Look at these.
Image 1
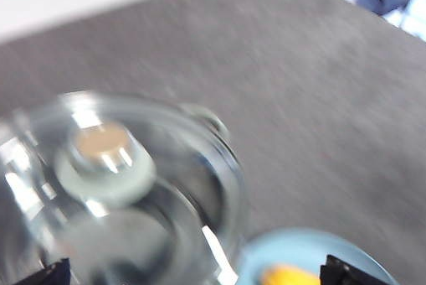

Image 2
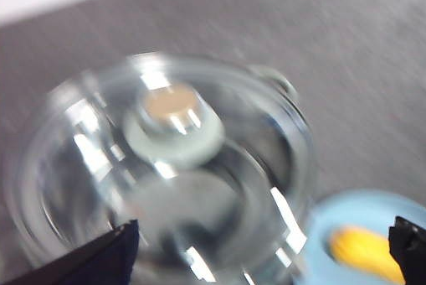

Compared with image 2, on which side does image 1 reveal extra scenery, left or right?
Right.
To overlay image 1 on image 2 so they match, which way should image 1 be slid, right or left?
Right.
